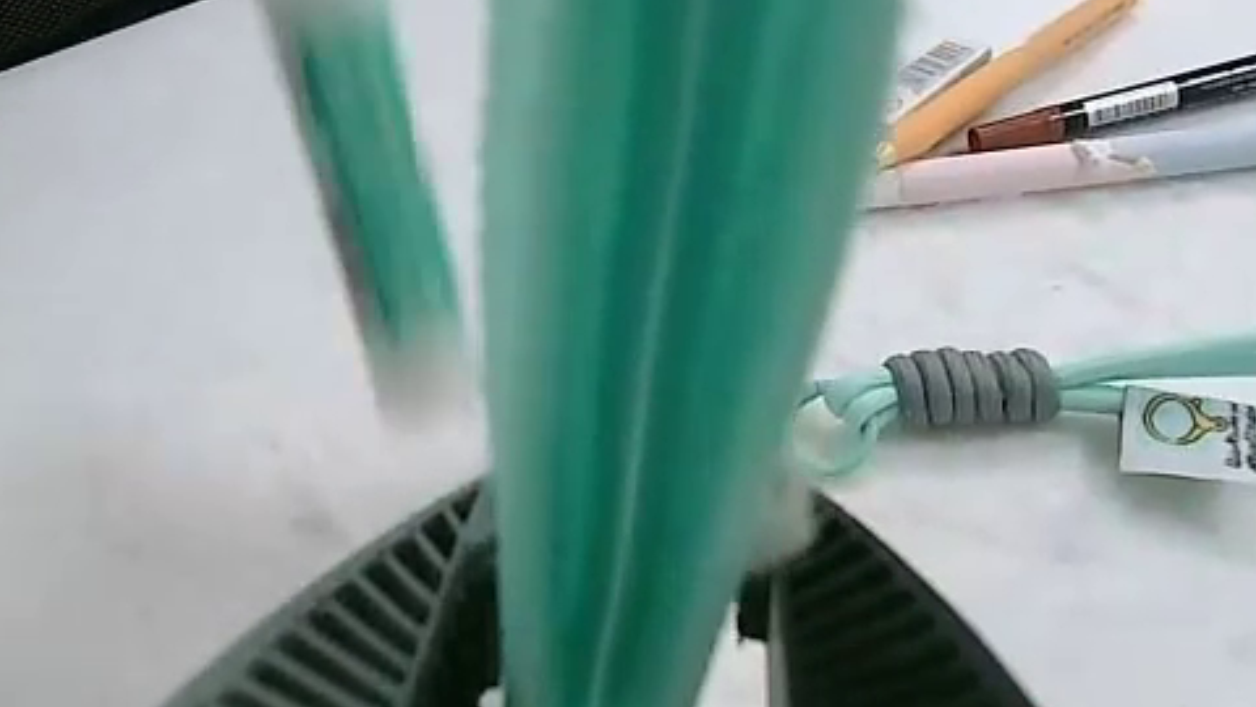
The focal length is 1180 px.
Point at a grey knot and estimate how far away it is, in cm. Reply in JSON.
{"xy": [969, 383], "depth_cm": 27.4}
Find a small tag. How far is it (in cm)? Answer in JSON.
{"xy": [1197, 433], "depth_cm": 25.6}
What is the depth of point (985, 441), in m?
0.28
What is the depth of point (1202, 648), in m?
0.23
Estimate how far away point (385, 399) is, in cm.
29.7
